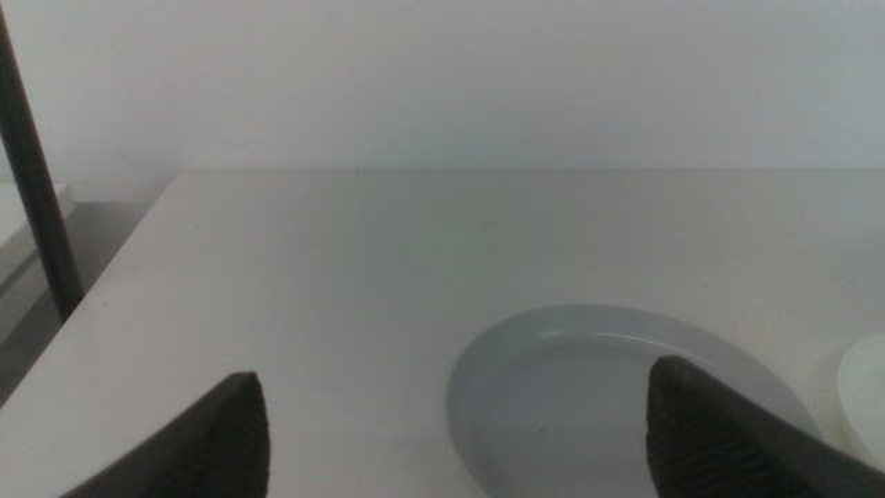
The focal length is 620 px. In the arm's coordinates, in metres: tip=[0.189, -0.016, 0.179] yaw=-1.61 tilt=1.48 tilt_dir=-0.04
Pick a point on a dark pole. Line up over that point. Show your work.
Dark pole: at (17, 119)
Spot straight below the gripper: below the picture
Gap right in the picture ≈ -0.246 m
Gap up in the picture ≈ 0.264 m
Picture right, in the arm's axes = (cos(yaw), sin(yaw)) = (cos(-1.61), sin(-1.61)) = (-0.039, -0.999)
Picture up, in the arm's axes = (-sin(yaw), cos(yaw)) = (0.999, -0.039)
Move = gap right × picture right + gap up × picture up = -0.246 × (-0.039, -0.999) + 0.264 × (0.999, -0.039) = (0.273, 0.235) m
Goal = tip + move = (0.189, -0.016) + (0.273, 0.235) = (0.462, 0.219) m
Length of the move = √(0.273² + 0.235²) = 0.360 m
Lined up before the move (within 0.02 m)? 0.360 ≥ 0.02, so no
